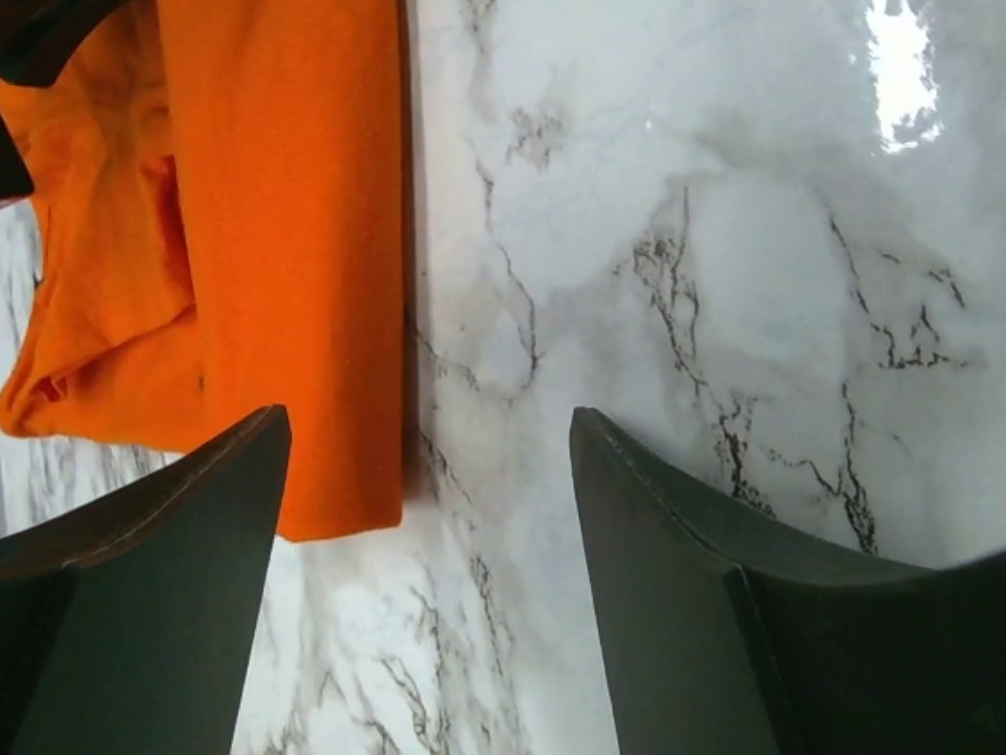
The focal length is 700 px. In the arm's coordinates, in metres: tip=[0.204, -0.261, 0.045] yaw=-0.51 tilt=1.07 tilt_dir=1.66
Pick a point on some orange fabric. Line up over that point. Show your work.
Orange fabric: at (216, 148)
Where the gripper would land: (520, 408)
Offset right in the picture ≈ -0.080 m
Offset up in the picture ≈ 0.070 m
Picture right, in the arm's axes = (cos(yaw), sin(yaw)) = (cos(-0.51), sin(-0.51)) = (0.873, -0.488)
Picture up, in the arm's axes = (-sin(yaw), cos(yaw)) = (0.488, 0.873)
Move = offset right × picture right + offset up × picture up = -0.080 × (0.873, -0.488) + 0.070 × (0.488, 0.873) = (-0.036, 0.100) m
Goal = tip + move = (0.204, -0.261) + (-0.036, 0.100) = (0.168, -0.161) m
Distance to move = √((-0.036)² + 0.100²) = 0.106 m
Already lined up (within 0.02 m)? 0.106 ≥ 0.02, so no
